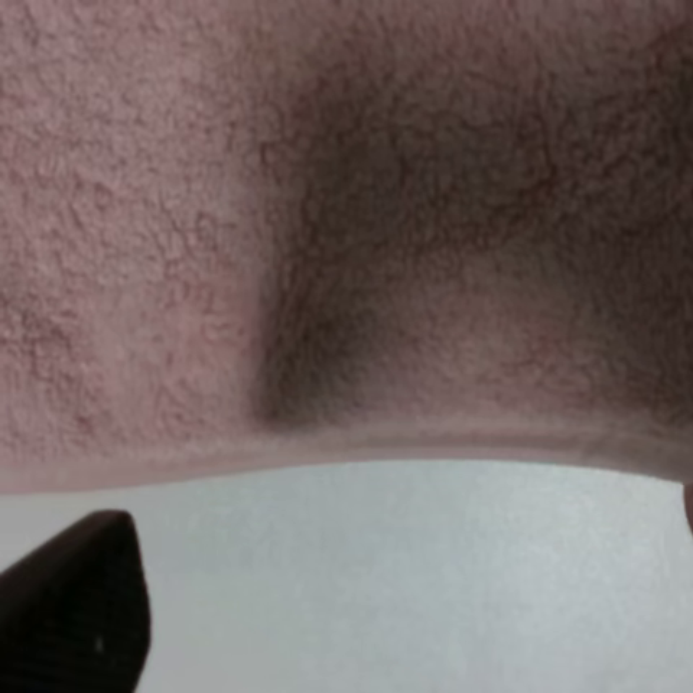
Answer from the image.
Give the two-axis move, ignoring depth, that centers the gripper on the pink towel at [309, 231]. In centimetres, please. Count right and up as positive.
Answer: [-2.8, 4.0]
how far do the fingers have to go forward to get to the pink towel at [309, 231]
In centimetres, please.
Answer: 3.0
